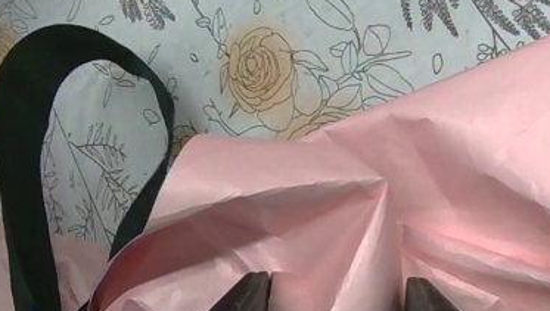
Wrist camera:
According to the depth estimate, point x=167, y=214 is 14.3 centimetres from the camera.
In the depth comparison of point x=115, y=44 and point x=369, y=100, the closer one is point x=369, y=100.
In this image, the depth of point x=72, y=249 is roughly 24.9 centimetres.
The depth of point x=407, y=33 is 17.8 centimetres.
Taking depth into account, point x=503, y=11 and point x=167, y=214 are 9.9 centimetres apart.
